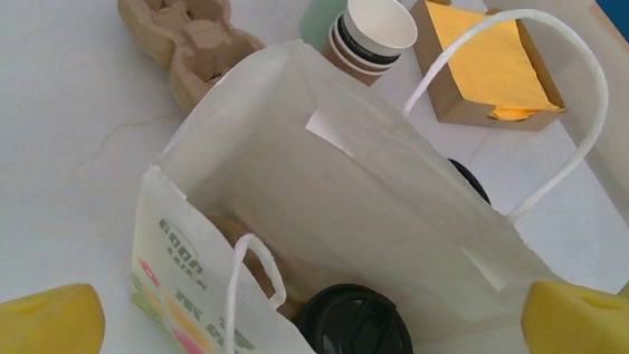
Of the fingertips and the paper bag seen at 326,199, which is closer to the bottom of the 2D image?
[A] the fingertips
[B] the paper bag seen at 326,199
A
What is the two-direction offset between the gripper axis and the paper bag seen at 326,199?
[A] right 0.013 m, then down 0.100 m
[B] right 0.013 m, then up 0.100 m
A
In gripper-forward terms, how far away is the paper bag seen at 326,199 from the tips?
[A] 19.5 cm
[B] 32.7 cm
A
